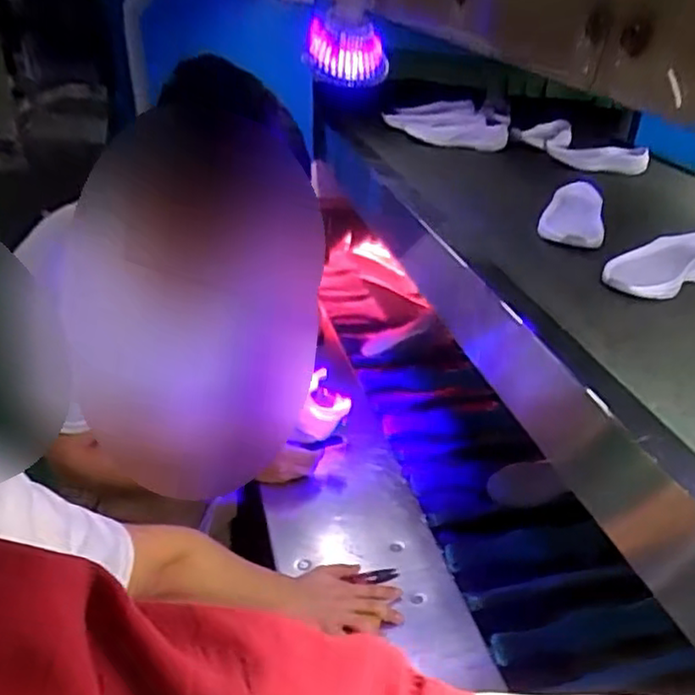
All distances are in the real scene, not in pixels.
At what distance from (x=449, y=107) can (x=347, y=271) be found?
0.560 m

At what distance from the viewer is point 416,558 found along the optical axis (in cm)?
98.4

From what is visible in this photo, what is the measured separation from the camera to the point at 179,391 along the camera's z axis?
1.183 meters

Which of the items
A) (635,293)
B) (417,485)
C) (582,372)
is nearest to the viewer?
(582,372)

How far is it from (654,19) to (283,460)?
886 mm

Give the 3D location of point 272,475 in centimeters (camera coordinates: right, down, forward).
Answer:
(-12.1, 21.8, 111.7)

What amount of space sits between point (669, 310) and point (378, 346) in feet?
3.213

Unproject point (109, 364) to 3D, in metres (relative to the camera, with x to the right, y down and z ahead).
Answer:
(-0.378, 0.043, 1.185)

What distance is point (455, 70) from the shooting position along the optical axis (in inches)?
66.62

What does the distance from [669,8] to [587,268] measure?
22.72 inches

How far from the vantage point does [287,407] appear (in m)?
1.156

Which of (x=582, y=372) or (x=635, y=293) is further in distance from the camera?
(x=635, y=293)

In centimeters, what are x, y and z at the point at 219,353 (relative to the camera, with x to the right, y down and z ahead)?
(-19.9, 2.2, 114.6)

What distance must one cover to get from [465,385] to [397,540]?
648 millimetres

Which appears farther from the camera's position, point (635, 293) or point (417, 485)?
point (417, 485)

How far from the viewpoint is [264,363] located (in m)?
1.133

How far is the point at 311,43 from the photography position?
2.566 feet

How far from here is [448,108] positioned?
70.95 inches

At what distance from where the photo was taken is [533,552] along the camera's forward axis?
3.464 ft

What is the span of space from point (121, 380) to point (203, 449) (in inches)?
6.63

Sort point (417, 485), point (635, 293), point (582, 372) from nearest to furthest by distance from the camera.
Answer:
point (582, 372) → point (635, 293) → point (417, 485)

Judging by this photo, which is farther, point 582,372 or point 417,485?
point 417,485

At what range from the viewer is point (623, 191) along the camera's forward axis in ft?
4.785
